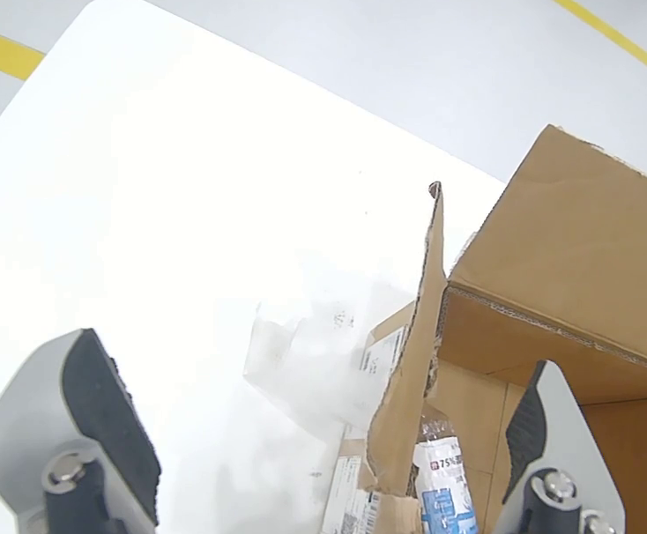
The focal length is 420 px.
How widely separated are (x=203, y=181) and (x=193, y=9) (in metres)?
1.169

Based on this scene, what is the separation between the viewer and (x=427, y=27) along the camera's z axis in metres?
1.677

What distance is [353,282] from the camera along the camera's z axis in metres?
0.484

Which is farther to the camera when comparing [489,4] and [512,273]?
[489,4]

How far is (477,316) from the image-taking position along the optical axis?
35.3cm

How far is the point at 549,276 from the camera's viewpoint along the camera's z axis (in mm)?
320

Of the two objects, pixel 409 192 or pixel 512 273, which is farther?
pixel 409 192

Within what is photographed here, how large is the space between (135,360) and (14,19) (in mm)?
1288

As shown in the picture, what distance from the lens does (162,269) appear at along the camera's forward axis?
42.8 cm

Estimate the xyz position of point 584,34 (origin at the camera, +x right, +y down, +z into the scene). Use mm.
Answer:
(1164, -1034, 2001)

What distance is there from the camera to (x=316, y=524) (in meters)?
0.376

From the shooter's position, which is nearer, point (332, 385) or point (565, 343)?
point (565, 343)

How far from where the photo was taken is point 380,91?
4.906 ft

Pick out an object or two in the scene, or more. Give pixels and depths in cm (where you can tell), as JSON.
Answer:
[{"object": "clear plastic bag", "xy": [301, 360]}, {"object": "bottle", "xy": [446, 492], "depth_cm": 35.4}, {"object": "box", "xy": [620, 272], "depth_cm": 31.6}]

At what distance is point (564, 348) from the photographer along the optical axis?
36.4cm

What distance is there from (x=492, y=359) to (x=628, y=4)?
8.757ft

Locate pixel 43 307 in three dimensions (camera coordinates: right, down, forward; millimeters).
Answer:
(-261, 36, 383)

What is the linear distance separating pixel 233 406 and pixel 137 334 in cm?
11.6
